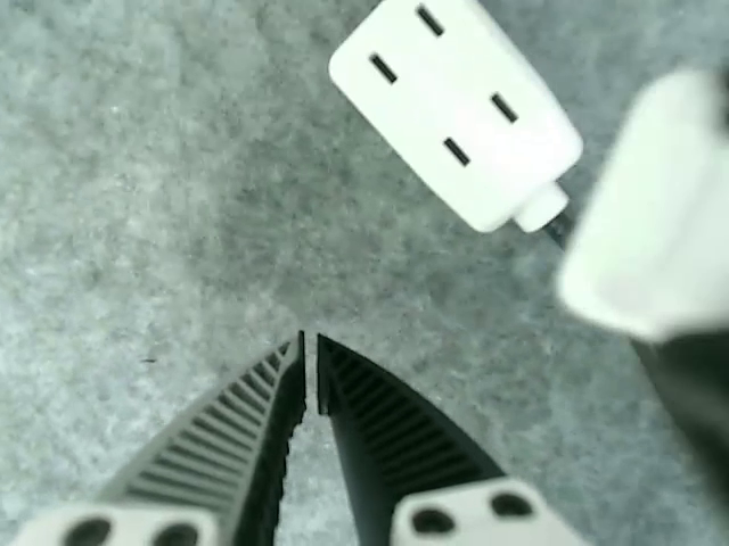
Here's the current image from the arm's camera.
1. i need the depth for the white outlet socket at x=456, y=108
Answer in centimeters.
Its depth is about 10.1cm.
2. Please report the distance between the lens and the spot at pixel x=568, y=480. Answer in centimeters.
13.7cm from the camera.
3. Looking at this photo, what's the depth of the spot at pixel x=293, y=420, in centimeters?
Roughly 10.9cm.
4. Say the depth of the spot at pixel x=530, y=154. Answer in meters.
Close to 0.102m.
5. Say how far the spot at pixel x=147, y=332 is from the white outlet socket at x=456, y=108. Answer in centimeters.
My estimate is 10.0cm.
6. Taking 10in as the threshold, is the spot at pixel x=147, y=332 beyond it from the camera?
no
